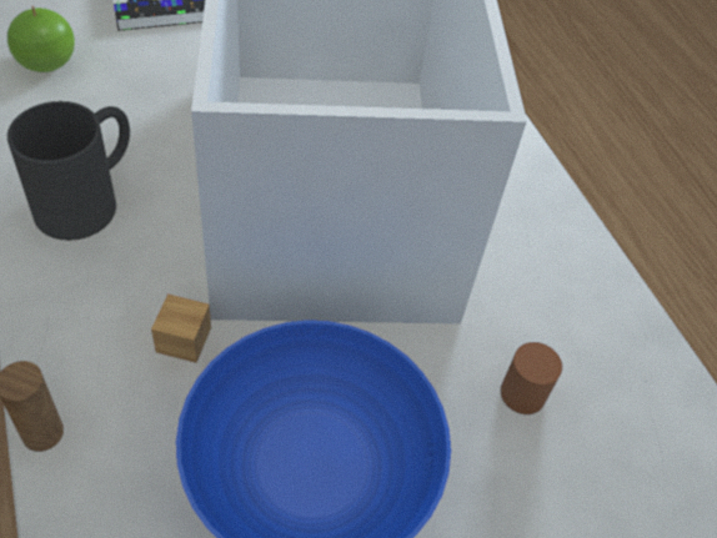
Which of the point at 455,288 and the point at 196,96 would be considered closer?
the point at 196,96

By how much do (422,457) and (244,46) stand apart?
441 mm

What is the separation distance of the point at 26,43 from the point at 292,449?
0.469 metres

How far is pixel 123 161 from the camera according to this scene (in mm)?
748

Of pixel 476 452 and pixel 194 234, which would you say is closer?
pixel 476 452

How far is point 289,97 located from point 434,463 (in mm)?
411

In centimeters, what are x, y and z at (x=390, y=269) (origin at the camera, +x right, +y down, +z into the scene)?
(2.3, 0.0, 60.9)

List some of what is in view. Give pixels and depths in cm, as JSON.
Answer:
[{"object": "cube", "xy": [181, 328], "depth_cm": 60.7}, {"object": "bowl", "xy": [312, 448], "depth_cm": 59.1}, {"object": "cylinder", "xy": [531, 377], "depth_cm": 59.3}, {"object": "mug", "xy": [71, 182], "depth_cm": 63.7}]

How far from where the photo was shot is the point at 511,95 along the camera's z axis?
51.1cm

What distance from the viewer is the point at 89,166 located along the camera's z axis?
0.638 metres

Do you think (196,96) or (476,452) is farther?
(476,452)

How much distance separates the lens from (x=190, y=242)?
0.698m

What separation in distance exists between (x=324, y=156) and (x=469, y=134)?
0.296 feet

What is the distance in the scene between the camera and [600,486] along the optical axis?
1.963 ft

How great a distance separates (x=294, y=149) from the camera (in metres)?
0.507

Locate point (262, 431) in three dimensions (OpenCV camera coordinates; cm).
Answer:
(-6.8, 11.6, 59.5)

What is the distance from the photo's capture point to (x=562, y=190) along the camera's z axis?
0.773m

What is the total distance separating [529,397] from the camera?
23.90 inches
